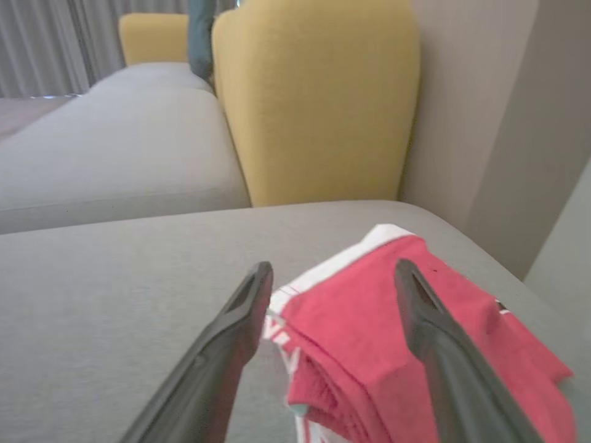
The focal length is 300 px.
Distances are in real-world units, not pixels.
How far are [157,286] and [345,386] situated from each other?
229 millimetres

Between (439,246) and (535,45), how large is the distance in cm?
28.8

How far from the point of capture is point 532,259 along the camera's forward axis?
58.5 cm

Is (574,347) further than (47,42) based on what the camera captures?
No

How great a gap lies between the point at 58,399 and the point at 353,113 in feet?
1.685

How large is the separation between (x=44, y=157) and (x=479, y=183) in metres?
0.805

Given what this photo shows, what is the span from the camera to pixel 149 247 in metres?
0.355

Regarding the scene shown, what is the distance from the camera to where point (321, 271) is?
7.24 inches

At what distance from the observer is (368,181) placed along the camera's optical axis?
0.603 metres

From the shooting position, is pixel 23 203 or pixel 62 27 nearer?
pixel 23 203

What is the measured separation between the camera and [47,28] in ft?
9.730

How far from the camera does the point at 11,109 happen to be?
270.8cm

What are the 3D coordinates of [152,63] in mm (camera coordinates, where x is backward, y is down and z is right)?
(-2494, -1200, -1074)

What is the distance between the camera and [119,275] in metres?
0.309

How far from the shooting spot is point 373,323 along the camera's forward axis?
149 mm

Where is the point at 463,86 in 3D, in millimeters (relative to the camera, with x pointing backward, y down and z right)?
(-469, -216, 266)

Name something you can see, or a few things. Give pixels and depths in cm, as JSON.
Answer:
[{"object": "red garment", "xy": [366, 332], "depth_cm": 14.4}]

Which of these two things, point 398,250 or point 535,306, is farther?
point 535,306
